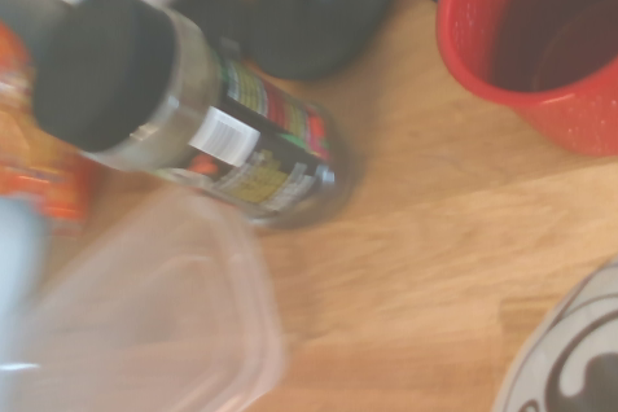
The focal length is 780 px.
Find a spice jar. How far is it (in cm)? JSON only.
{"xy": [213, 127], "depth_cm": 33.5}
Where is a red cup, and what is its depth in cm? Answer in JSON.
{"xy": [575, 12], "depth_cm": 36.3}
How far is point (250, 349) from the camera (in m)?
0.408
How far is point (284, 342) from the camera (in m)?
0.408
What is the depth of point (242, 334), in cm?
41.7
